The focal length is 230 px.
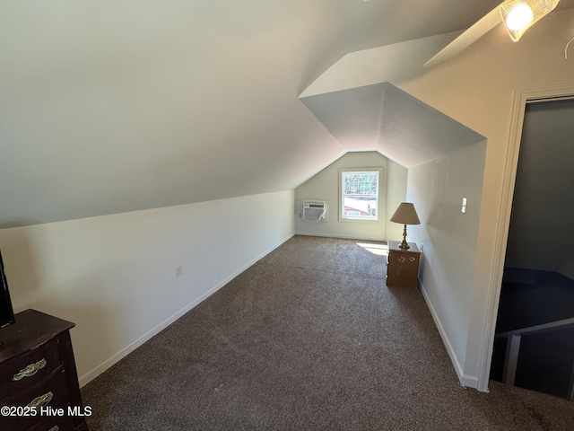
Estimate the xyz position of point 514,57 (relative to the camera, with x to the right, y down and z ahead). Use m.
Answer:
(1.27, -0.88, 1.28)

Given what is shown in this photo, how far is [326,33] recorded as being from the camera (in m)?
1.22

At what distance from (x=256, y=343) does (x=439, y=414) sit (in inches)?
54.0

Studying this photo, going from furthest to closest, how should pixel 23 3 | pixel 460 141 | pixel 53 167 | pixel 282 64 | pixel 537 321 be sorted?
pixel 537 321 > pixel 460 141 > pixel 282 64 > pixel 53 167 > pixel 23 3

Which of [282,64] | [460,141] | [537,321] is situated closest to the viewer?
[282,64]

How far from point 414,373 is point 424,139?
1970 mm

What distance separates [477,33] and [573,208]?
1549mm

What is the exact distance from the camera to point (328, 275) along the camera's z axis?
3.48 meters

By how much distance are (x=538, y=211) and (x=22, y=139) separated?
122 inches

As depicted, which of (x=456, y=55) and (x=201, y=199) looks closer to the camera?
(x=456, y=55)

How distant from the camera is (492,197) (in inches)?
54.7

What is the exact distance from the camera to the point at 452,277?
75.0 inches

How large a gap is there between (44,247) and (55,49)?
1.30m

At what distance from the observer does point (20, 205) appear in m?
1.17

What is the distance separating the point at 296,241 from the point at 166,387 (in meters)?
3.95

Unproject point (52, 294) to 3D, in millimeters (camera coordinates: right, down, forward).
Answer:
(-1510, 511, 1475)

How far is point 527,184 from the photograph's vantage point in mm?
1608

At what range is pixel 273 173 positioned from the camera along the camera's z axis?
10.5 feet

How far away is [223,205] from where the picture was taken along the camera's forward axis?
3.16 m

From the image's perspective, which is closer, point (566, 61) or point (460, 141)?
point (566, 61)

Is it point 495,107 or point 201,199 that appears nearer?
point 495,107

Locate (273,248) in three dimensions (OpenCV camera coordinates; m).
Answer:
(-0.27, 0.69, 4.82)

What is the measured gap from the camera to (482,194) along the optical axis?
142cm
